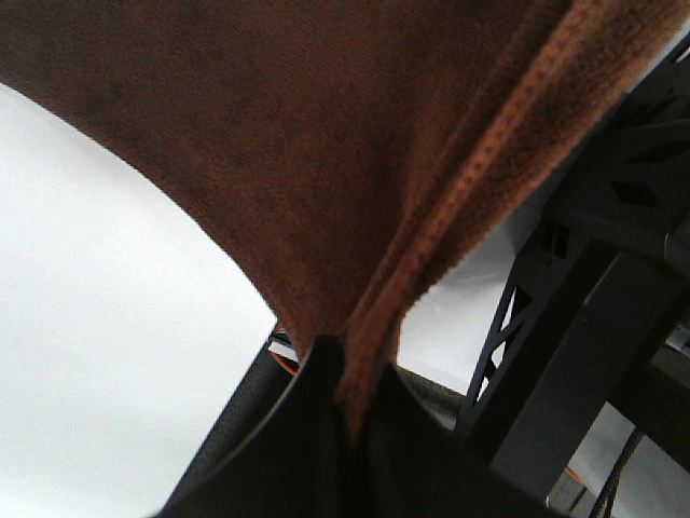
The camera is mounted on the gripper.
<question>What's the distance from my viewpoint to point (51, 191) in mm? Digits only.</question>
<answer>232</answer>
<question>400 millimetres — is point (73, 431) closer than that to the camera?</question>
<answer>yes</answer>
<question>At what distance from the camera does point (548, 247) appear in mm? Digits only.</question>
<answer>455</answer>
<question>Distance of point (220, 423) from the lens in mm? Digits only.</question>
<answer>291</answer>
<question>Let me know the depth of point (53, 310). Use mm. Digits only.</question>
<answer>250</answer>
